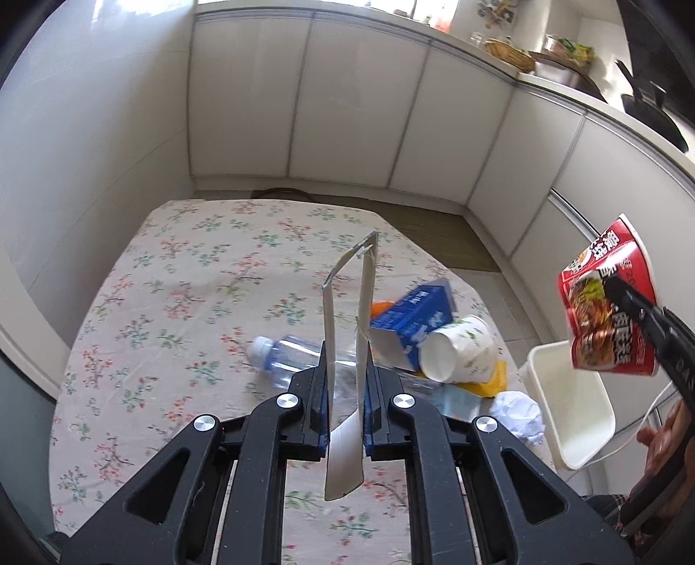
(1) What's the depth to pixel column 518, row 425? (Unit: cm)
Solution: That's 20.7 cm.
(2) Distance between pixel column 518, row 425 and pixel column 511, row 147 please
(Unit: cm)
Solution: 101.5 cm or so.
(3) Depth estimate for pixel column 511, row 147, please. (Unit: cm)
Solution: The camera is 80.1 cm from pixel column 511, row 147.
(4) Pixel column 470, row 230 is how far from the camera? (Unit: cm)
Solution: I'd estimate 112.4 cm.
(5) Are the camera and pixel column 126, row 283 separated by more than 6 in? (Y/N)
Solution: Y
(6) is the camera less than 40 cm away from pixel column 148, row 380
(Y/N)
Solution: Y
